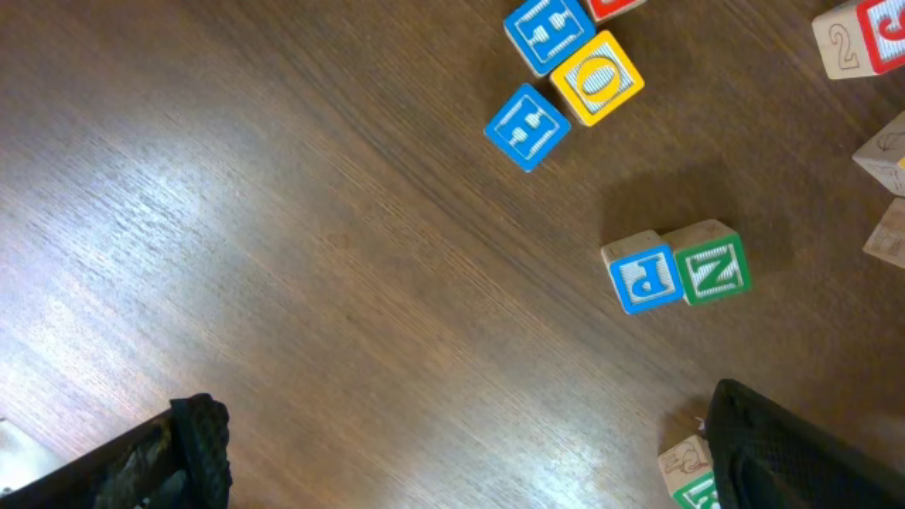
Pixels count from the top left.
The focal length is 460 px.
If the green-faced wooden cube near column 704, row 245 were nudged slightly leftward in the image, would it get farther sideways from the blue-faced wooden letter cube near column 526, row 129?

no

If the green-faced wooden cube near column 704, row 245 were nudged slightly rightward in the image, would it get farther sideways from the blue-faced wooden letter cube near column 526, row 129?

yes

If this photo were printed and then turned round through a full circle, which side would the yellow cube near column 598, row 79 be on, right or left?

right

When the yellow cube near column 598, row 79 is pulled away from the plain wooden cube near column 878, row 156, which side of the yellow cube near column 598, row 79 goes last, left or right?

right

